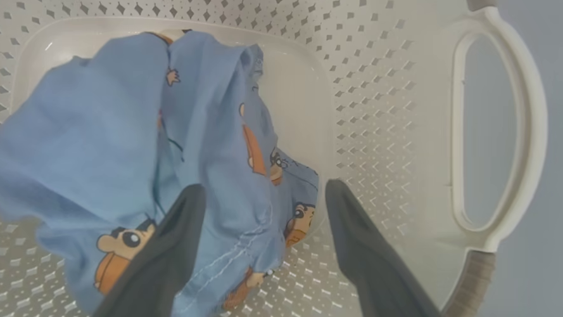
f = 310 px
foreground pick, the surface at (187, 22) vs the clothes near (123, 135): clothes near (123, 135)
